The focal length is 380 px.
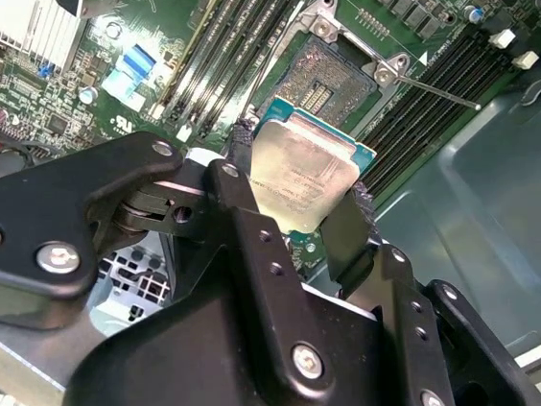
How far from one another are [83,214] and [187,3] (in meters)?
0.179

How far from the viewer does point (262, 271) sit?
7.5 cm

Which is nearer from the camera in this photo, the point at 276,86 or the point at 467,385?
the point at 467,385

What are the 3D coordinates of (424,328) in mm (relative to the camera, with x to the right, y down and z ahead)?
(35, 29, 88)

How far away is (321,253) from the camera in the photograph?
313 mm

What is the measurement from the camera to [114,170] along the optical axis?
87mm

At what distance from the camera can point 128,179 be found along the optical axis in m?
0.087

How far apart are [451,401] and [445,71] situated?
0.206 metres

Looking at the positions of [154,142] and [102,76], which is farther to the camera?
[102,76]

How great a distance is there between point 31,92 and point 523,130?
11.71 inches

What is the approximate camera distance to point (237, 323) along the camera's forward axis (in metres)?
0.070

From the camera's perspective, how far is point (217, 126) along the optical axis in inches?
9.84

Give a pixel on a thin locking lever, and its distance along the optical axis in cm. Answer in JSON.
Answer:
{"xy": [439, 91], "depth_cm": 23.3}

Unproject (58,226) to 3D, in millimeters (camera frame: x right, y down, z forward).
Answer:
(-38, 4, 66)

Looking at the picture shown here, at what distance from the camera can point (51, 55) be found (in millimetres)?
221

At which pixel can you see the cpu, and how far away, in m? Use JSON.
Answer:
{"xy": [300, 173], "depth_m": 0.145}

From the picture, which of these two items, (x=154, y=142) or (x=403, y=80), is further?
(x=403, y=80)

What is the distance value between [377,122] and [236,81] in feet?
0.307

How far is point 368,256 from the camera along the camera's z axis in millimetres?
126
